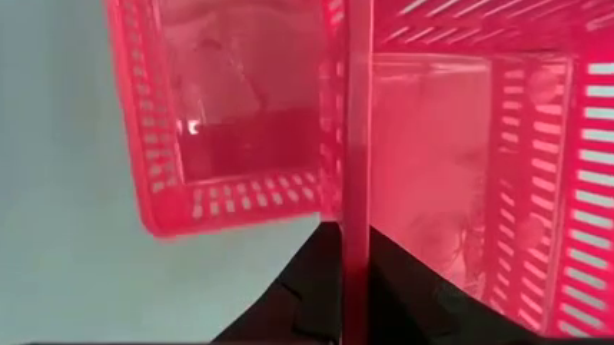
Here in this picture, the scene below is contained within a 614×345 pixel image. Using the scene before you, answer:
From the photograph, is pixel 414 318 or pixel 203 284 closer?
pixel 414 318

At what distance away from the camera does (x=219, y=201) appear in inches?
8.47

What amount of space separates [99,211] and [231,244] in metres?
0.067

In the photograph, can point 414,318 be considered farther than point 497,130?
No

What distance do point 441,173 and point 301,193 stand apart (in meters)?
0.073

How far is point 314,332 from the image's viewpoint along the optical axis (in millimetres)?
61

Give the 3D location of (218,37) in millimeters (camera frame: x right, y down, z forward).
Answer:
(-45, -68, 236)

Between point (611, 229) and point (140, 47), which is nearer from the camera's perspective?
point (611, 229)

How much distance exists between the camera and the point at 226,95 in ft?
0.781

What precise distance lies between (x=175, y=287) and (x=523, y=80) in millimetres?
187

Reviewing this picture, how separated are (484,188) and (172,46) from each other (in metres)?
0.160

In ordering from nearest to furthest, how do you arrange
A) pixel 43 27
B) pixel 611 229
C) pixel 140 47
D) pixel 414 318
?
pixel 414 318, pixel 611 229, pixel 140 47, pixel 43 27

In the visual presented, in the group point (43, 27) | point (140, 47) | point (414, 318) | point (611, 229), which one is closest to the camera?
point (414, 318)

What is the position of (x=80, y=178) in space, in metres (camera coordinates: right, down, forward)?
(-0.112, 0.003, 0.232)

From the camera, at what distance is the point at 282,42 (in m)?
0.243

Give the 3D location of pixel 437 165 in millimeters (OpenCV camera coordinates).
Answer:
(47, -3, 169)

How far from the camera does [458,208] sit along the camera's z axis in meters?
0.172

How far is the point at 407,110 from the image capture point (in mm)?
165

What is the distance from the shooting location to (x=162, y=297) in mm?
240

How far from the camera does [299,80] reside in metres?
0.245

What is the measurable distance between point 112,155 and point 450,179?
16.3cm

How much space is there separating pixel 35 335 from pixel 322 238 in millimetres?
203

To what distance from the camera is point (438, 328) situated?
0.060 meters
